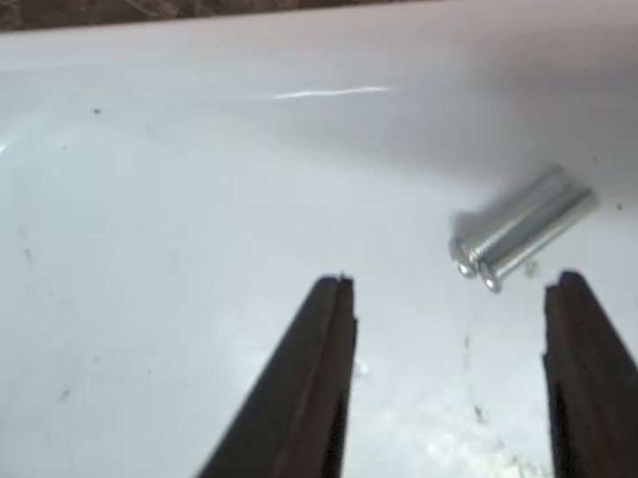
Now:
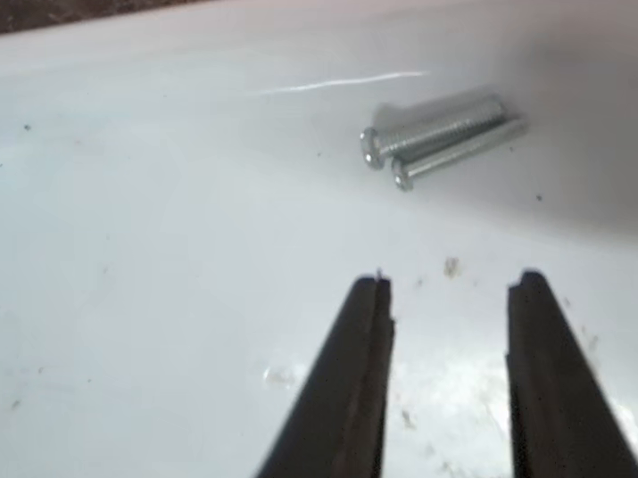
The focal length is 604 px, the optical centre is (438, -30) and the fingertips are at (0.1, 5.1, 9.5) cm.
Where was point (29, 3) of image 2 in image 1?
out of view
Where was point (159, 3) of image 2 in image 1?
out of view
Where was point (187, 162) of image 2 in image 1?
[265, 156]
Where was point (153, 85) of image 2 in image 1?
[235, 77]
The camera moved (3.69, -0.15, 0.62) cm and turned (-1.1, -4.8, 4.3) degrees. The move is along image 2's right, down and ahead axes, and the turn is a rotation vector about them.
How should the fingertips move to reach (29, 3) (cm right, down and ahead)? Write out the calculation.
In image 1: out of view, so can't triangulate
Estimated depth ≈ 17.0 cm
Right of the camera = (x - centre x) * depth / focal length = (29 - 438) * 17.0 / 604 = -11.5 cm
Down from the camera = (y - centre y) * depth / focal length = (3 - (-30)) * 17.0 / 604 = 0.9 cm
From the fingertips = (right, down, depth) - fingertips = (-11.5, 0.9, 17.0) - (0.1, 5.1, 9.5) = (-11.6, -4.2, 7.5) cm
Would the fingertips close on that exact spot? no
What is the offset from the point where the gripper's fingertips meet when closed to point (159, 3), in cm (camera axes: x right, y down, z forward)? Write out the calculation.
In image 1: out of view, so can't triangulate
Estimated depth ≈ 16.2 cm
Right of the camera = (x - centre x) * depth / focal length = (159 - 438) * 16.2 / 604 = -7.5 cm
Down from the camera = (y - centre y) * depth / focal length = (3 - (-30)) * 16.2 / 604 = 0.9 cm
From the fingertips = (right, down, depth) - fingertips = (-7.5, 0.9, 16.2) - (0.1, 5.1, 9.5) = (-7.6, -4.2, 6.7) cm
Would the fingertips close on that exact spot? no
